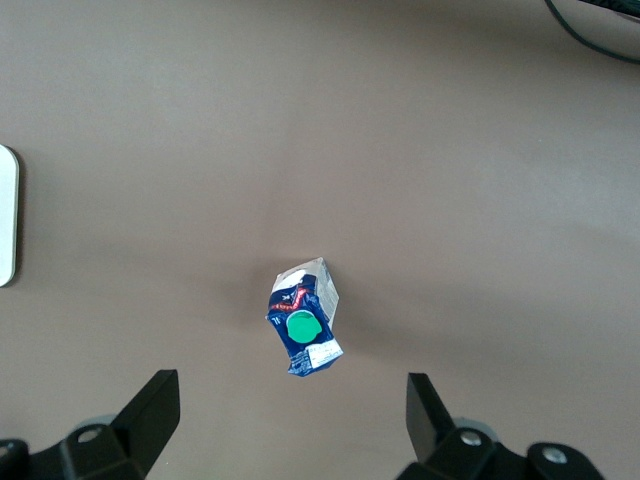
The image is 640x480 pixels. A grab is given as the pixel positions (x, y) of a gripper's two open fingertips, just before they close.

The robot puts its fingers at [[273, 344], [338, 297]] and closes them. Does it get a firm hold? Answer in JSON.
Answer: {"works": true}

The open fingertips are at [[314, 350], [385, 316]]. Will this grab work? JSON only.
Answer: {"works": false, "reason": "finger_hits_object"}

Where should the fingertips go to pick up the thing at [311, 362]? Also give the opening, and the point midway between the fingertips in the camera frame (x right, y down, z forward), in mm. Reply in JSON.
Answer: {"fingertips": [[271, 336], [340, 308]], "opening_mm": 82, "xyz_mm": [-18, 88, 419]}

